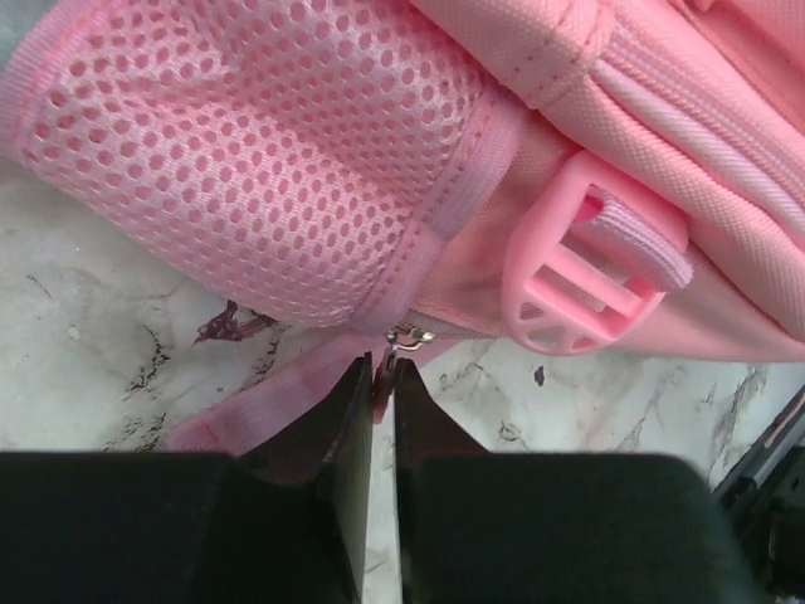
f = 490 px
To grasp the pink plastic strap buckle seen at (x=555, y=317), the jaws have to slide right.
